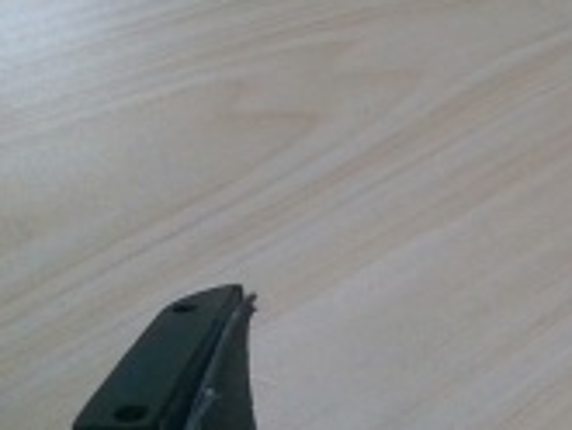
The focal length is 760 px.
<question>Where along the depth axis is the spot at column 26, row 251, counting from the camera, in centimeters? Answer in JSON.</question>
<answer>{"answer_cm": 18.0}</answer>
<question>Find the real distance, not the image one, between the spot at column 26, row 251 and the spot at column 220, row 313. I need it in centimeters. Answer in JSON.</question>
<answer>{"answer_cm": 10.0}</answer>
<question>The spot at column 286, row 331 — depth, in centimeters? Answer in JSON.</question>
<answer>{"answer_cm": 17.4}</answer>
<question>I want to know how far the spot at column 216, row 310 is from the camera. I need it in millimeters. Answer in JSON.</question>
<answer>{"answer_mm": 95}</answer>
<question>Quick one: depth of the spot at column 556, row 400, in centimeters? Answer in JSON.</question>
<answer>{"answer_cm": 17.0}</answer>
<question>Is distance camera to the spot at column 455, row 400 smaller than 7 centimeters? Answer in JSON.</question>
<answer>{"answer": false}</answer>
